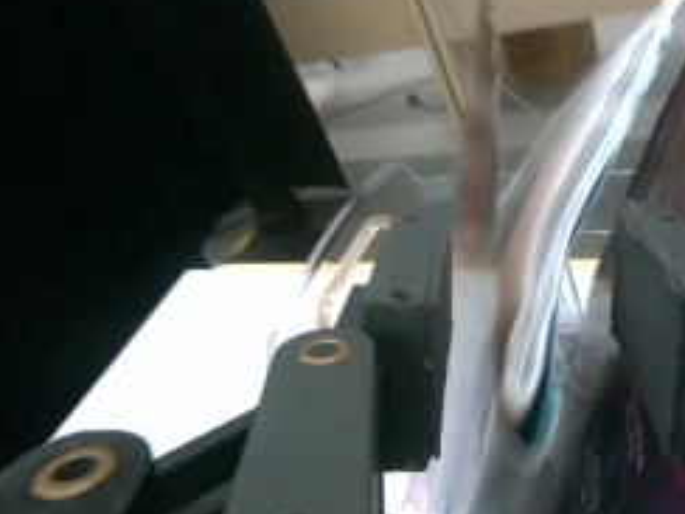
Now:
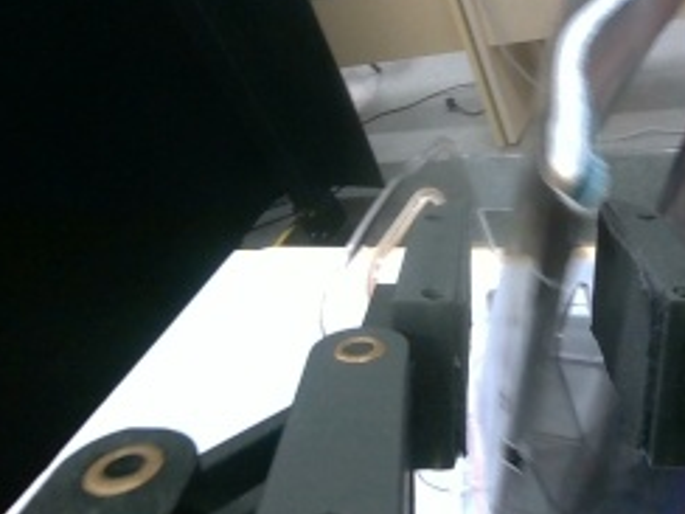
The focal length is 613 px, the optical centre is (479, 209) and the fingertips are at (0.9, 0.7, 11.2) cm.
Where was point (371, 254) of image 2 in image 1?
[331, 272]
